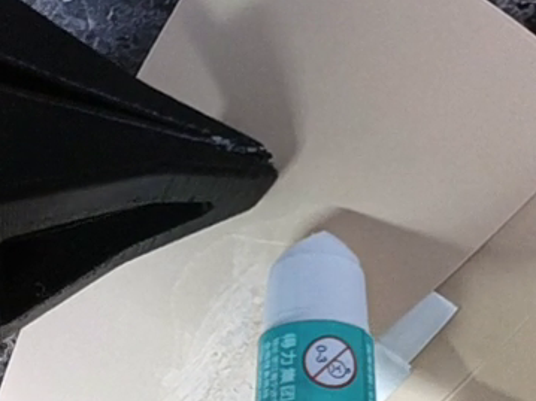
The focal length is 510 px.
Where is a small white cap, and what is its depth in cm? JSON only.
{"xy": [318, 283], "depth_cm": 9.6}
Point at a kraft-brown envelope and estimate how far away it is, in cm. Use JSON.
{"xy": [414, 117], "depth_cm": 10.5}
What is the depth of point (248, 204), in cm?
11.4
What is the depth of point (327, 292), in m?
0.09
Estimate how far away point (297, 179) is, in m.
0.11
